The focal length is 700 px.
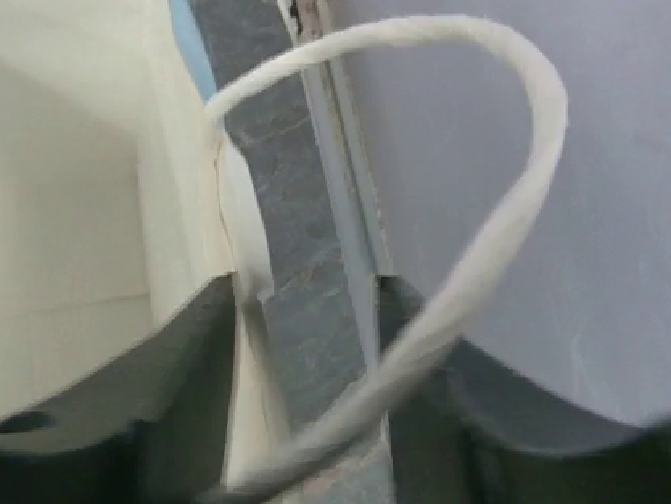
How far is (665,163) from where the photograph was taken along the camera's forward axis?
233 mm

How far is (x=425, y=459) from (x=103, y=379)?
0.04 m

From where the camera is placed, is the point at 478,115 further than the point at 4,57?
Yes

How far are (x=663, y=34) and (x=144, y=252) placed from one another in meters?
0.28

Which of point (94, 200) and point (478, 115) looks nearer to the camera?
point (478, 115)

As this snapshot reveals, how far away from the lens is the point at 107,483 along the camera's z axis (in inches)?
2.24

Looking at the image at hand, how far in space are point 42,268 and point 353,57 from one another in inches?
9.14

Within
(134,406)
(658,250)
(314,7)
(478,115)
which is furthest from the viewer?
(314,7)

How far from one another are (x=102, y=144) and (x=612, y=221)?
23.4cm

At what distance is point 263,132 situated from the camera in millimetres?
435

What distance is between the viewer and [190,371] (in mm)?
94

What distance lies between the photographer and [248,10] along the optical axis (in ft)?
1.47

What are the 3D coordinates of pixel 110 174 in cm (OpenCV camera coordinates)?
(-12.3, -4.2, 37.5)

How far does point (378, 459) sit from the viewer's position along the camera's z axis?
417 millimetres

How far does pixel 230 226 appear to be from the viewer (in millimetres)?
150

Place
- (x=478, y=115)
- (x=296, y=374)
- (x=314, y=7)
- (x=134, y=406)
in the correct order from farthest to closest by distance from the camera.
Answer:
(x=314, y=7)
(x=296, y=374)
(x=478, y=115)
(x=134, y=406)

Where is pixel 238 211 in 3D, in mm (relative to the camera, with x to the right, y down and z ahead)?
(-21, -9, 149)

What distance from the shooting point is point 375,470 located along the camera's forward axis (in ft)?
1.36

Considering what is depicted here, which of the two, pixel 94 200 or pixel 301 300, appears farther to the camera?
pixel 301 300

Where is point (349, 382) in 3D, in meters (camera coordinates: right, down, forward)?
(0.008, 0.077, 0.422)

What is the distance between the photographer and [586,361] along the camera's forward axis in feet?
0.95

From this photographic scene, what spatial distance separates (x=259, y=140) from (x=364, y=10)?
0.345 feet

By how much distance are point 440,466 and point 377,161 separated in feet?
1.23
